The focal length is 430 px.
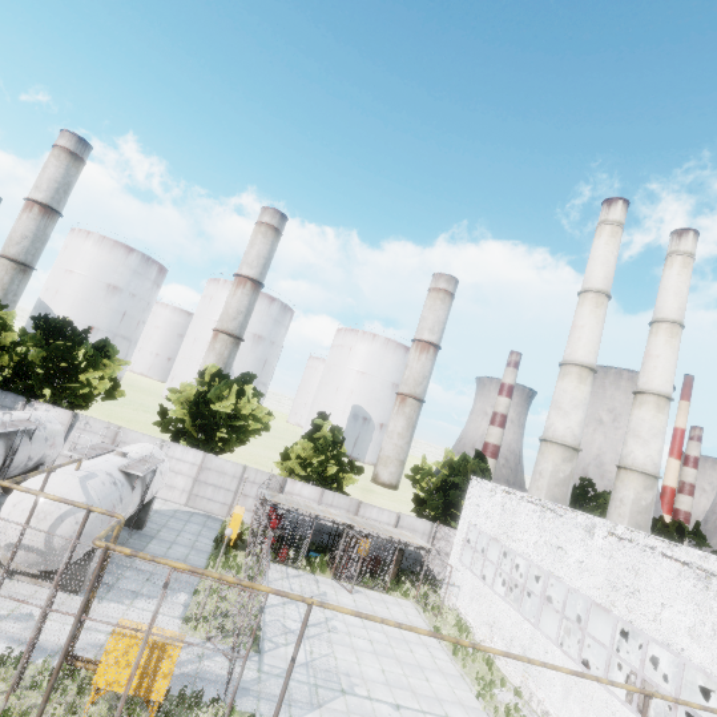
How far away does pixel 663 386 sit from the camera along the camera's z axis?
112 ft

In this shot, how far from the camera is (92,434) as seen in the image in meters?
28.4

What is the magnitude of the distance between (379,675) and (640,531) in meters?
24.3

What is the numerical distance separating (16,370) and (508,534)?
103 feet

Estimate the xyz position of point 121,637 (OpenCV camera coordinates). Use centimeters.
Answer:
(-572, 673, 1031)

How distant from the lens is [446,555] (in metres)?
29.4

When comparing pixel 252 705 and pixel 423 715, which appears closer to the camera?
pixel 252 705

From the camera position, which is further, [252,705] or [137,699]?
[252,705]

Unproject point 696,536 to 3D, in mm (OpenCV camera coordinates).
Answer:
(30638, 16218, 40000)

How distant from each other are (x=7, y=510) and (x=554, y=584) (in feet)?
103

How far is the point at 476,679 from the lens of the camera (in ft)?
62.6

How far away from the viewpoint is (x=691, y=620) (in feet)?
45.1

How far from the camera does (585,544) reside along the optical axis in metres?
18.5

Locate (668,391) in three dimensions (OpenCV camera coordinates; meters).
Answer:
(24.20, 2.61, 34.06)

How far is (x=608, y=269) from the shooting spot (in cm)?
3423

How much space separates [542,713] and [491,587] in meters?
6.08

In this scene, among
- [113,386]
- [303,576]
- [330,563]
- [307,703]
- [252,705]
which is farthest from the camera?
[113,386]

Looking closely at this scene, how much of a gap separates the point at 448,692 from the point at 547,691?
423 cm

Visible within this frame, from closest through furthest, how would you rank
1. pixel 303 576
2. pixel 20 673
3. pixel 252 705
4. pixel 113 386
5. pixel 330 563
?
1. pixel 20 673
2. pixel 252 705
3. pixel 303 576
4. pixel 330 563
5. pixel 113 386

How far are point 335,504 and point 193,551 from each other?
11197mm

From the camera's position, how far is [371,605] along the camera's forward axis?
76.0 feet

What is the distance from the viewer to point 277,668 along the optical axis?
1503 cm

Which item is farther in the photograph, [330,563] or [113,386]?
[113,386]
